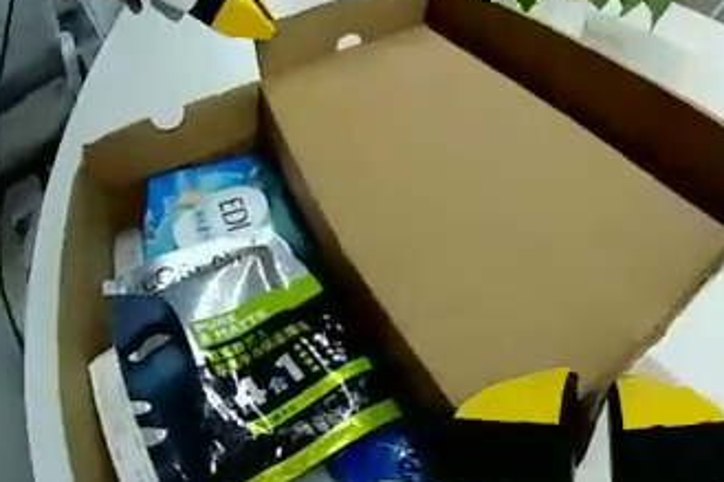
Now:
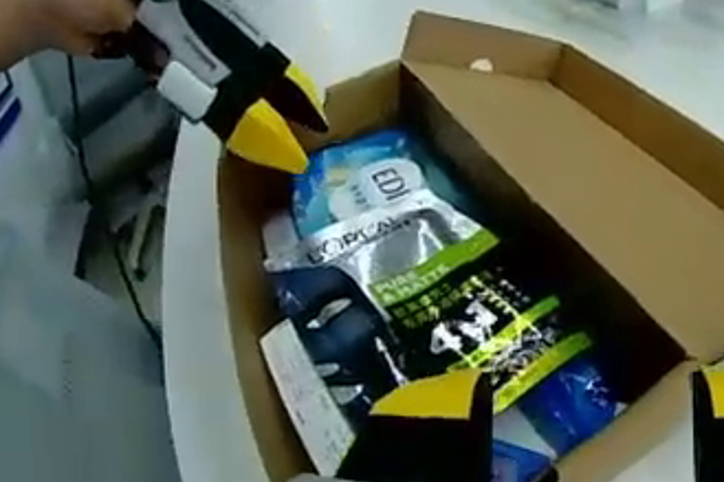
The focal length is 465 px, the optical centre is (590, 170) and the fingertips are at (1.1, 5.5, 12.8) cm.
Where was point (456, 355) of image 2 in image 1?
[258, 410]
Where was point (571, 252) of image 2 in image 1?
[376, 313]
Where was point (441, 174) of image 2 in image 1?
[283, 209]
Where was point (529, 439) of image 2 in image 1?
out of view
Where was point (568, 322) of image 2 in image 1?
[376, 388]
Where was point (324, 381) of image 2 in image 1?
[137, 420]
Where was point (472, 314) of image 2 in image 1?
[281, 368]
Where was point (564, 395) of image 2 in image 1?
[374, 464]
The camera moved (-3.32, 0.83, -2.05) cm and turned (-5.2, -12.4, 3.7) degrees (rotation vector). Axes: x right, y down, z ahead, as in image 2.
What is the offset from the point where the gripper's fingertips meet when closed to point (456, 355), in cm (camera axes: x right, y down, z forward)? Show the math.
In image 1: (258, 410)
Lens distortion: too large to triangulate
Depth by eye ≈ 17.6 cm
Right of the camera ≈ -5.5 cm
Down from the camera ≈ 7.6 cm
Offset = (right, down, depth) - fingertips = (-5.5, 7.6, 17.6) - (1.1, 5.5, 12.8) = (-6.6, 2.1, 4.8) cm
Between the fingers? no
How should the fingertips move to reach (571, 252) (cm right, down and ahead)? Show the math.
In image 1: (376, 313)
Lens distortion: too large to triangulate
Depth by eye ≈ 19.7 cm
Right of the camera = (x - centre x) * depth / focal length = (571 - 590) * 19.7 / 465 = -0.8 cm
Down from the camera = (y - centre y) * depth / focal length = (252 - 170) * 19.7 / 465 = 3.5 cm
Offset = (right, down, depth) - fingertips = (-0.8, 3.5, 19.7) - (1.1, 5.5, 12.8) = (-1.9, -2.0, 6.9) cm
Between the fingers? no
